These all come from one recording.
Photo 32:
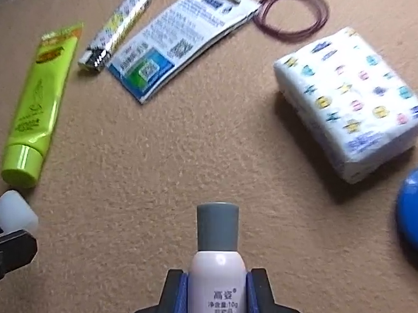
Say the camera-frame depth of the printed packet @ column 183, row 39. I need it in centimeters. approx. 22.9 cm
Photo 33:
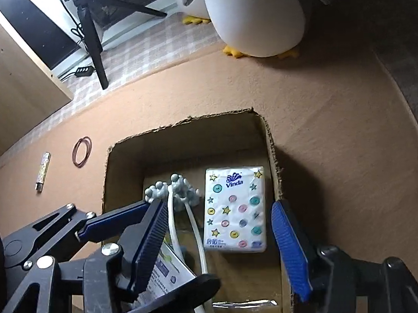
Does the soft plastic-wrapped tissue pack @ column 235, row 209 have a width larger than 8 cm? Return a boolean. false
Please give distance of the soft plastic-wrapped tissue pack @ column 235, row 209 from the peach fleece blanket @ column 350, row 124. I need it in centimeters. approx. 14.8 cm
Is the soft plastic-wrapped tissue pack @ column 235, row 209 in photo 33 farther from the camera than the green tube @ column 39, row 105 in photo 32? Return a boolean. false
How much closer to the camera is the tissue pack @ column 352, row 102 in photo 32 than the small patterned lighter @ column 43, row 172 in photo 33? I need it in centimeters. 21.5 cm
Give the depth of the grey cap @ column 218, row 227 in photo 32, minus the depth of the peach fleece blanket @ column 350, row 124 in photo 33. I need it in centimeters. -10.0 cm
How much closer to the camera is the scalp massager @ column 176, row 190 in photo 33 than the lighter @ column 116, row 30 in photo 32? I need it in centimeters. 4.4 cm
